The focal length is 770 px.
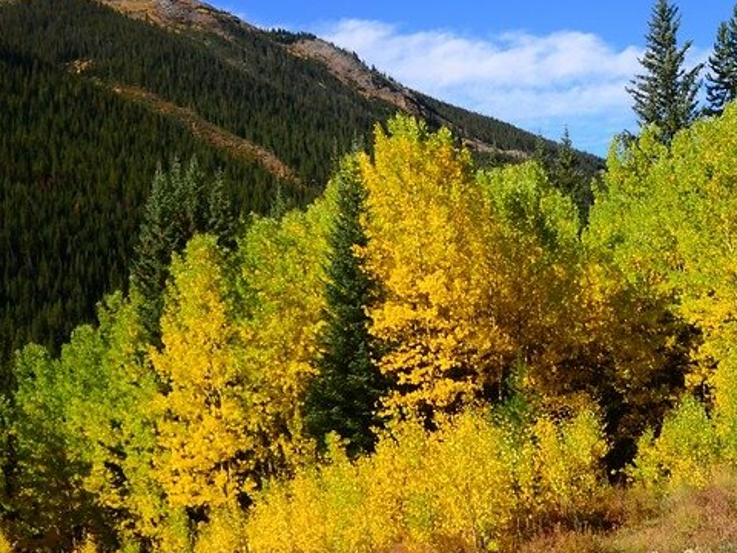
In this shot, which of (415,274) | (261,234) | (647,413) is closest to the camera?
(415,274)

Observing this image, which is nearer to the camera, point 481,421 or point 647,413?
point 481,421

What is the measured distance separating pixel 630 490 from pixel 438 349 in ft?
20.7

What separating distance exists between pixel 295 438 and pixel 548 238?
409 inches

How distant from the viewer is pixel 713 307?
20192 mm

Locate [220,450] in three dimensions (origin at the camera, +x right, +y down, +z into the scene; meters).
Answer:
(-4.40, 5.20, 23.26)

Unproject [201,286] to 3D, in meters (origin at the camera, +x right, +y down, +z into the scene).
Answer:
(-5.09, 0.31, 23.94)

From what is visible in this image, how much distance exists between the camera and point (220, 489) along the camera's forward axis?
75.2 ft

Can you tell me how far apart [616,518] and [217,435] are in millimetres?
12428

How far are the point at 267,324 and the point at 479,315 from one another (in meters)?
7.59

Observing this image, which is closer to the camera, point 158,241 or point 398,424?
point 398,424

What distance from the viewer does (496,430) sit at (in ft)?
50.1

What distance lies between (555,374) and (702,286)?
4890 mm

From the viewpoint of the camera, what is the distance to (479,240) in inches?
784

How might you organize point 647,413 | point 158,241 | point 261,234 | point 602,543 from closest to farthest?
point 602,543, point 647,413, point 261,234, point 158,241

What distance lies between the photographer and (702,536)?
1170 centimetres

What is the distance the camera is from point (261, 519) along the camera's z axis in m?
16.9

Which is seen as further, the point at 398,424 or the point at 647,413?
the point at 647,413

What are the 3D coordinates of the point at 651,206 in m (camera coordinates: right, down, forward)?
(9.66, -2.38, 25.98)

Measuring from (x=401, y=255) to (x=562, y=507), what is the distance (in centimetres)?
790

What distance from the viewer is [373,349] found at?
23.5m

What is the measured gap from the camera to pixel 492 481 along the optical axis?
569 inches

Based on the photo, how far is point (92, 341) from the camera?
41.6 meters
